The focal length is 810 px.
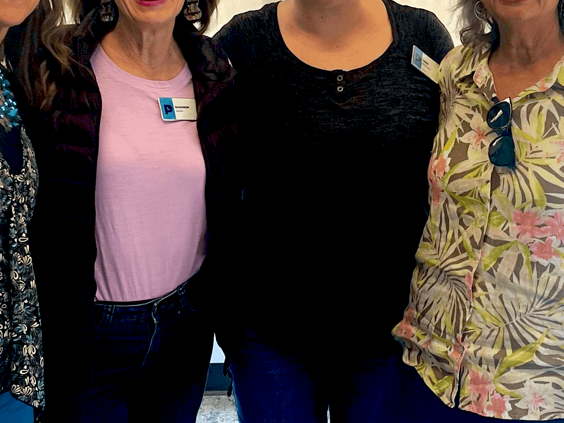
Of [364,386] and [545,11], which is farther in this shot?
[364,386]

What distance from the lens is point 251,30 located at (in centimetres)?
174

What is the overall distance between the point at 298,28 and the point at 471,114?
1.44ft

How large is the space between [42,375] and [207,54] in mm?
693

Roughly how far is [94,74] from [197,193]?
0.30m

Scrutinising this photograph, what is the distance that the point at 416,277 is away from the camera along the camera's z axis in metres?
1.61

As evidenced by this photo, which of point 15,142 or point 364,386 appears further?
point 364,386

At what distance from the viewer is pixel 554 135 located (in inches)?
55.0

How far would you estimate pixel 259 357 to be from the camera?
5.71 ft

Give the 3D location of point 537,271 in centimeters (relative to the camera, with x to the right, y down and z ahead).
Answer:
(45, 11, 141)

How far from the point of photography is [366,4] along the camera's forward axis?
1.78m

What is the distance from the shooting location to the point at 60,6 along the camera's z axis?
65.3 inches

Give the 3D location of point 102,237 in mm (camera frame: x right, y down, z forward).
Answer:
(-333, 48, 1551)

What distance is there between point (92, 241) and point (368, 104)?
60cm

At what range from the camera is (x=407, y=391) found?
171 centimetres

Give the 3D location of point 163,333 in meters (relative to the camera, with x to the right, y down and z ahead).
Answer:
(-0.23, 0.24, 1.62)

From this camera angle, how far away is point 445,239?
153cm

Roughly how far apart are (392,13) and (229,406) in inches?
82.9

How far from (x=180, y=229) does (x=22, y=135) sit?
0.34 metres

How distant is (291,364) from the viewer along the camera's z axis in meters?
1.74
